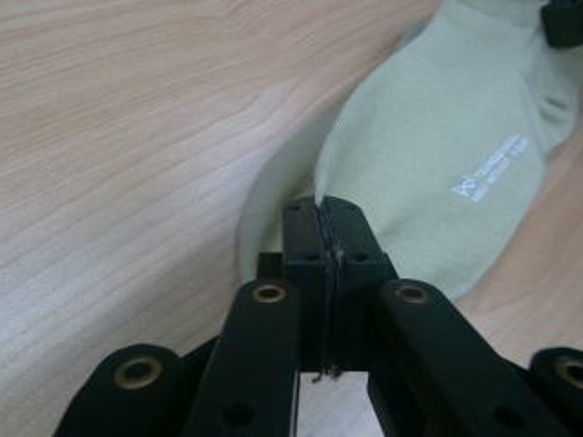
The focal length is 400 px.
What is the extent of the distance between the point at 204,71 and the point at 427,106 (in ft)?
0.33

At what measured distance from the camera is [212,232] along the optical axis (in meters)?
0.14

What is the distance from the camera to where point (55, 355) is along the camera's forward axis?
11.6 cm

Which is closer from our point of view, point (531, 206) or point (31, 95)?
point (31, 95)

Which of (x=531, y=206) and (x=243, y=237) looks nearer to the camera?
(x=243, y=237)

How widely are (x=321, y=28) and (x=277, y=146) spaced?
3.29 inches

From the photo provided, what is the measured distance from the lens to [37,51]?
0.16m

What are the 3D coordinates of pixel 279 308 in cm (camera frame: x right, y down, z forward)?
(-0.2, 1.6, 7.1)

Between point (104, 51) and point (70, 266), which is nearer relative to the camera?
point (70, 266)

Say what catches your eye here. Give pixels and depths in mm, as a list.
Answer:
- sock [441, 173]: 178 mm

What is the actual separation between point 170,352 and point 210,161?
10.5cm

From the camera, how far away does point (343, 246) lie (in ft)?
0.28

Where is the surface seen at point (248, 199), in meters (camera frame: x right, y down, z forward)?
(-0.017, -0.007, 0.155)

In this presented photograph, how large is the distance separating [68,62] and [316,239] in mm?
139

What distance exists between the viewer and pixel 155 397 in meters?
0.05

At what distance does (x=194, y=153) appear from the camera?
15.7 centimetres

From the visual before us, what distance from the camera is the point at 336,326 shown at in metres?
0.08

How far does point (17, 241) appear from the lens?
0.13 metres
